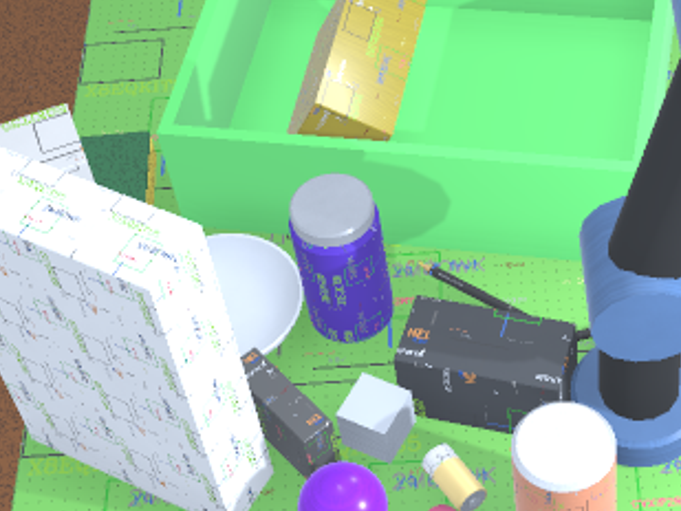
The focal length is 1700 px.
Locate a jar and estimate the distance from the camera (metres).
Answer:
[340, 258], 1.301 metres

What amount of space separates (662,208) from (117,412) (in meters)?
0.423

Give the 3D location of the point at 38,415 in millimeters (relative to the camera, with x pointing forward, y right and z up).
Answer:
(1327, -231, -122)

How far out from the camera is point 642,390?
1243mm

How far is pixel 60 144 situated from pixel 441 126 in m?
0.382

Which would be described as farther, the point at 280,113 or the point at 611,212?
the point at 280,113

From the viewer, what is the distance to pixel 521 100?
1.535 metres

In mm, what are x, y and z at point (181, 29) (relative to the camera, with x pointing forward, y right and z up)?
(1650, -153, 218)

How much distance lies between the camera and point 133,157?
1507 millimetres

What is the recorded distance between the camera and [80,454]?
1.345 metres

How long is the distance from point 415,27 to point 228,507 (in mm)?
461

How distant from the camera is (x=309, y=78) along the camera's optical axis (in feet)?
4.906

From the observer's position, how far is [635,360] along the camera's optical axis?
118.8 centimetres

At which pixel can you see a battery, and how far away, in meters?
[455,479], 1.274 meters

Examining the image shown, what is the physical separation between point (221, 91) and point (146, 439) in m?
0.394

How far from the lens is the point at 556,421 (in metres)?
1.195

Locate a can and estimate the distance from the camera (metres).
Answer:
(565, 481), 1.165 metres

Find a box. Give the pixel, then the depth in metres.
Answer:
(289, 417), 1.276 metres

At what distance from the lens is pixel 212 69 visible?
4.905ft
